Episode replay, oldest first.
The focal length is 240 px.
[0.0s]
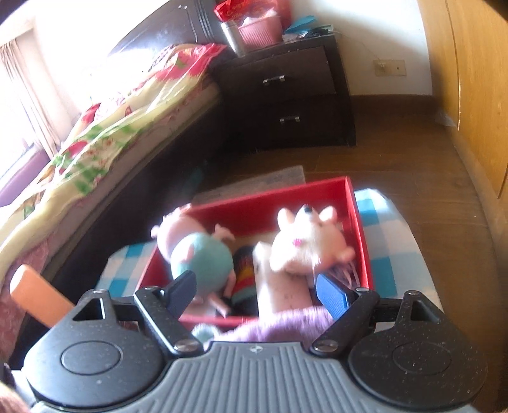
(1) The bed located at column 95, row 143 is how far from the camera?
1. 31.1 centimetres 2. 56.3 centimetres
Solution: 2
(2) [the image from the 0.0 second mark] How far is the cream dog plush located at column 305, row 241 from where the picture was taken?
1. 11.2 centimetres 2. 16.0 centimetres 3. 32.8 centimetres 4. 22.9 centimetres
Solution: 4
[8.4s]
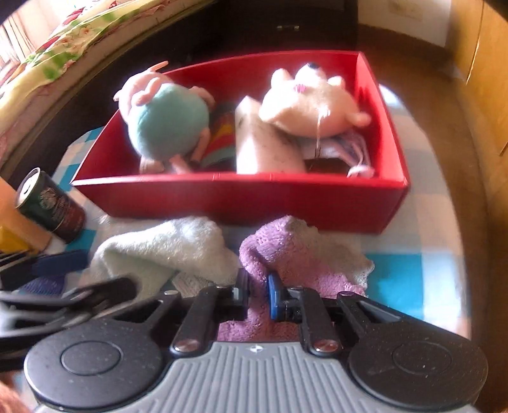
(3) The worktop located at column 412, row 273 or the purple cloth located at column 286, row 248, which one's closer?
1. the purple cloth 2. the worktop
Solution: 1
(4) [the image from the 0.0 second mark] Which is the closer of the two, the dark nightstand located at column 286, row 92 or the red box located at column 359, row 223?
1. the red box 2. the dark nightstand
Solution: 1
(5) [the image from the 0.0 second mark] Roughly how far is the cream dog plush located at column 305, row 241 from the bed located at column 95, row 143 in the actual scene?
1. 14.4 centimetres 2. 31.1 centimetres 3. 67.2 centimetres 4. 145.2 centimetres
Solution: 3
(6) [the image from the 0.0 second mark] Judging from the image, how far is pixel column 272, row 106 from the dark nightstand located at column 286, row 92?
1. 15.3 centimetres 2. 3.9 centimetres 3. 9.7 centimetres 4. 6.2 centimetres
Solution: 3
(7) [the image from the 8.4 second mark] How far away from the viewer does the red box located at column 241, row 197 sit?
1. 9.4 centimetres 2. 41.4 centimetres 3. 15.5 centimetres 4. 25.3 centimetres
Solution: 3
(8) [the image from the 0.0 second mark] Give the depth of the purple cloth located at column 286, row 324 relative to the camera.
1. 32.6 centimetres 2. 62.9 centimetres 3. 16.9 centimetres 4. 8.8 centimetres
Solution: 3
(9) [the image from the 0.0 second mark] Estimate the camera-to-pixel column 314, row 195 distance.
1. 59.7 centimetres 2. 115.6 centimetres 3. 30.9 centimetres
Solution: 3
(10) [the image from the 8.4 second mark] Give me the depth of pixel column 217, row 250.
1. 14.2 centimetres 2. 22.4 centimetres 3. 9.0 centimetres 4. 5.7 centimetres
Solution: 1
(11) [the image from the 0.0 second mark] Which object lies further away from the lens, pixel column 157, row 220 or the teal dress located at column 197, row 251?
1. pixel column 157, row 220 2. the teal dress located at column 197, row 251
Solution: 1
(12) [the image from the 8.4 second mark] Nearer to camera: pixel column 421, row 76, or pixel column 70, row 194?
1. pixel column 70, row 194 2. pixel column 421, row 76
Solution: 1
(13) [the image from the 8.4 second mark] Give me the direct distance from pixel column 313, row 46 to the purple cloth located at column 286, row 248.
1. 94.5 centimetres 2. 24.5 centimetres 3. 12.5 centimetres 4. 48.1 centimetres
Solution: 1
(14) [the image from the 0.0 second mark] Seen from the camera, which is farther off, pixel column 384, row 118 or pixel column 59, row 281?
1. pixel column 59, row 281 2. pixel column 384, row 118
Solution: 2
